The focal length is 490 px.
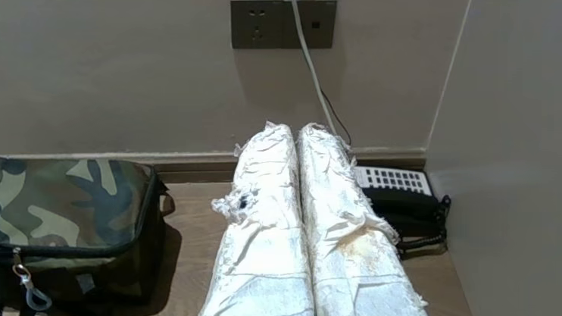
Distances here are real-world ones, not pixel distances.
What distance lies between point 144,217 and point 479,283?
55.8cm

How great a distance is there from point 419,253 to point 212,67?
1.704ft

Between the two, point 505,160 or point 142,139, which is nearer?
point 505,160

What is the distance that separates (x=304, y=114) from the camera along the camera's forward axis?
0.967m

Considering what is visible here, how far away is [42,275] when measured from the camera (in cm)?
72.4

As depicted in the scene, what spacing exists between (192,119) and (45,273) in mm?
393

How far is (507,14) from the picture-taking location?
725mm

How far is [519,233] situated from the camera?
70.0 cm

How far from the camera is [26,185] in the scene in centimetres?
78.9

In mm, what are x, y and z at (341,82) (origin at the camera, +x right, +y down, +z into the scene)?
(113, -141, 930)

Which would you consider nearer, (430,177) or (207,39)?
(207,39)

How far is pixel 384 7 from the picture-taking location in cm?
83.7

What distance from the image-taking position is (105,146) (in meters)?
0.991

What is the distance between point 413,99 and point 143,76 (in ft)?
1.690

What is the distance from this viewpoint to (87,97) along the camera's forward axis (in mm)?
910

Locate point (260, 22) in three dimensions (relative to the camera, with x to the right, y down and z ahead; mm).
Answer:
(-36, -227, 829)

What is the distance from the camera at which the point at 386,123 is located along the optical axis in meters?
1.003

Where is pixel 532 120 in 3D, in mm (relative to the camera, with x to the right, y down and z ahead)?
(333, -50, 667)

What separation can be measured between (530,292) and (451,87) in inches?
15.68

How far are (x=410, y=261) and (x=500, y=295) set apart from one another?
19.4cm

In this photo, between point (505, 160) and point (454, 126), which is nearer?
point (505, 160)
